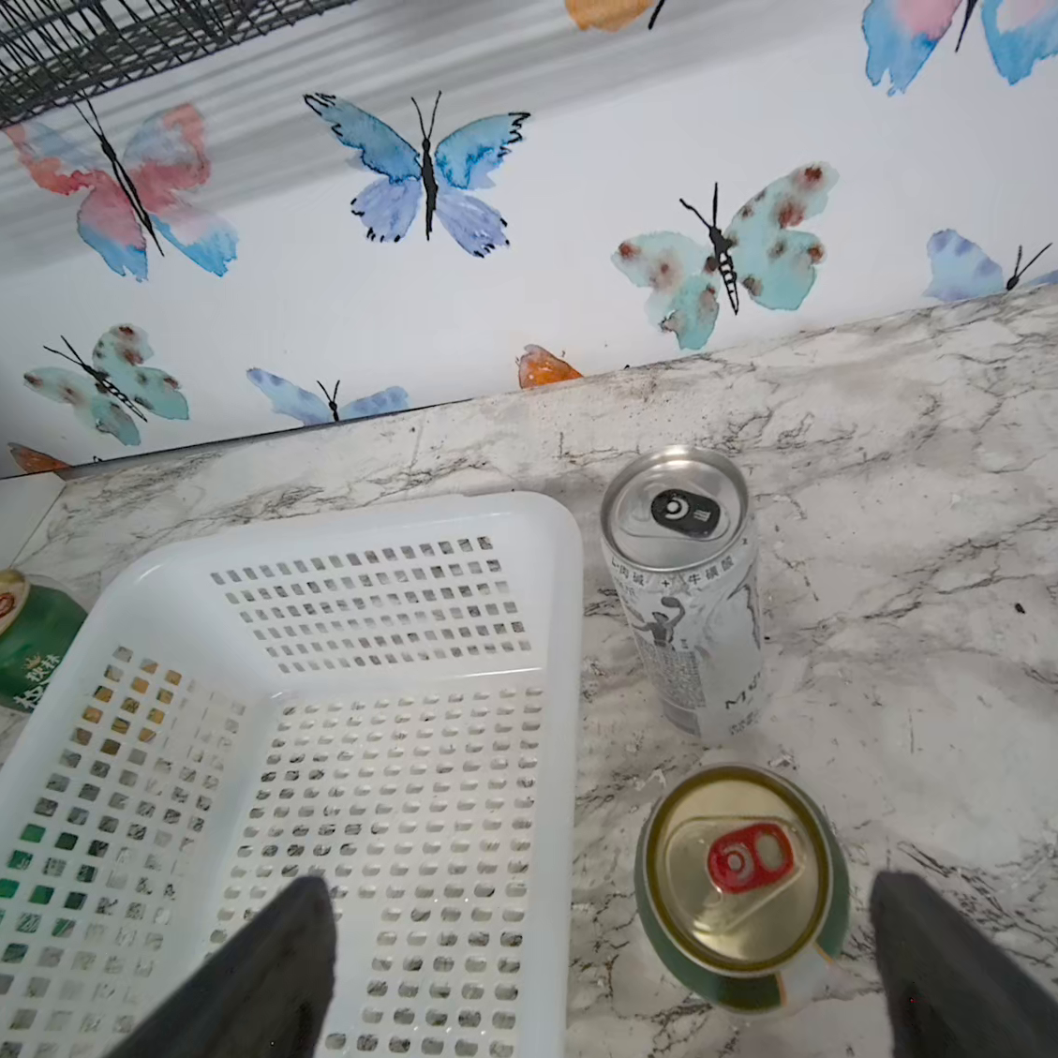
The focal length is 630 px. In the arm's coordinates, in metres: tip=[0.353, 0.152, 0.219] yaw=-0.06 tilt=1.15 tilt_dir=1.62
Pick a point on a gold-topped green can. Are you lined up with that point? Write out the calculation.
Gold-topped green can: pixel (742, 884)
Going straight down, the gripper lands at: (712, 1032)
Offset right in the picture ~ 0.022 m
Offset up in the picture ~ 0.025 m
Picture right, in the arm's axes = (cos(yaw), sin(yaw)) = (cos(-0.06), sin(-0.06)) = (0.998, -0.060)
Picture up, in the arm's axes = (-sin(yaw), cos(yaw)) = (0.060, 0.998)
Move = offset right * picture right + offset up * picture up = 0.022 * (0.998, -0.060) + 0.025 * (0.060, 0.998) = (0.023, 0.024) m
New position = tip + move = (0.353, 0.152) + (0.023, 0.024) = (0.376, 0.176) m
Distance to move = sqrt(0.023**2 + 0.024**2) = 0.033 m
Lined up (within 0.02 m)? 0.033 >= 0.02, so no
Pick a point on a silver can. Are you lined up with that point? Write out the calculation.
Silver can: pixel (679, 541)
Going straight down, the gripper lands at: (712, 1032)
Offset right in the picture ~ 0.015 m (measured in the arm's xy plane; from this camera angle, the point appears left of the landing spot)
Offset up in the picture ~ 0.120 m
Picture right, in the arm's axes = (cos(yaw), sin(yaw)) = (cos(-0.06), sin(-0.06)) = (0.998, -0.060)
Picture up, in the arm's axes = (-sin(yaw), cos(yaw)) = (0.060, 0.998)
Move = offset right * picture right + offset up * picture up = 0.015 * (0.998, -0.060) + 0.120 * (0.060, 0.998) = (0.022, 0.119) m
New position = tip + move = (0.353, 0.152) + (0.022, 0.119) = (0.375, 0.271) m
Distance to move = sqrt(0.022**2 + 0.119**2) = 0.121 m
Lined up (within 0.02 m)? 0.121 >= 0.02, so no
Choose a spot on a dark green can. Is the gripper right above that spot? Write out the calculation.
Dark green can: pixel (5, 634)
Going straight down, the gripper lands at: (712, 1032)
Offset right in the picture ~ -0.331 m
Offset up in the picture ~ 0.150 m
Picture right, in the arm's axes = (cos(yaw), sin(yaw)) = (cos(-0.06), sin(-0.06)) = (0.998, -0.060)
Picture up, in the arm's axes = (-sin(yaw), cos(yaw)) = (0.060, 0.998)
Move = offset right * picture right + offset up * picture up = -0.331 * (0.998, -0.060) + 0.150 * (0.060, 0.998) = (-0.321, 0.170) m
New position = tip + move = (0.353, 0.152) + (-0.321, 0.170) = (0.032, 0.322) m
Distance to move = sqrt((-0.321)**2 + 0.170**2) = 0.363 m
Lined up (within 0.02 m)? 0.363 >= 0.02, so no
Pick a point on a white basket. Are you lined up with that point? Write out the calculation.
White basket: pixel (311, 700)
Going straight down, the gripper lands at: (712, 1032)
Offset right in the picture ~ -0.224 m
Offset up in the picture ~ 0.157 m
Picture right, in the arm's axes = (cos(yaw), sin(yaw)) = (cos(-0.06), sin(-0.06)) = (0.998, -0.060)
Picture up, in the arm's axes = (-sin(yaw), cos(yaw)) = (0.060, 0.998)
Move = offset right * picture right + offset up * picture up = -0.224 * (0.998, -0.060) + 0.157 * (0.060, 0.998) = (-0.214, 0.170) m
New position = tip + move = (0.353, 0.152) + (-0.214, 0.170) = (0.139, 0.322) m
Distance to move = sqrt((-0.214)**2 + 0.170**2) = 0.273 m
Lined up (within 0.02 m)? 0.273 >= 0.02, so no
